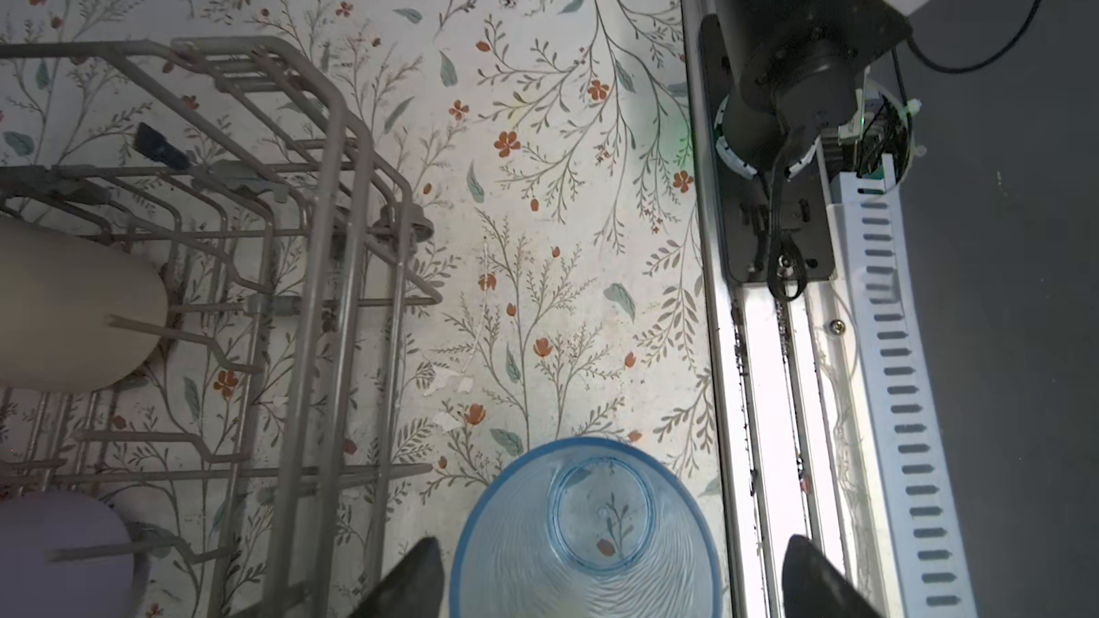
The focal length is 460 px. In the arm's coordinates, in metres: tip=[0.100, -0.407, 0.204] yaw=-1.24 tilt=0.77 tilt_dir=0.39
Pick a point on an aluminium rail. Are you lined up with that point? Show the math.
Aluminium rail: at (770, 388)
Going straight down, the gripper lands at: (624, 490)
Error right in the picture ~ 0.093 m
Error up in the picture ~ 0.056 m
Picture right, in the arm's axes = (cos(yaw), sin(yaw)) = (cos(-1.24), sin(-1.24)) = (0.325, -0.946)
Picture up, in the arm's axes = (-sin(yaw), cos(yaw)) = (0.946, 0.325)
Move = error right * picture right + error up * picture up = 0.093 * (0.325, -0.946) + 0.056 * (0.946, 0.325) = (0.083, -0.070) m
Target = tip + move = (0.100, -0.407) + (0.083, -0.070) = (0.183, -0.477) m
Length of the move = sqrt(0.083**2 + (-0.070)**2) = 0.109 m
Lined up (within 0.02 m)? 0.109 >= 0.02, so no
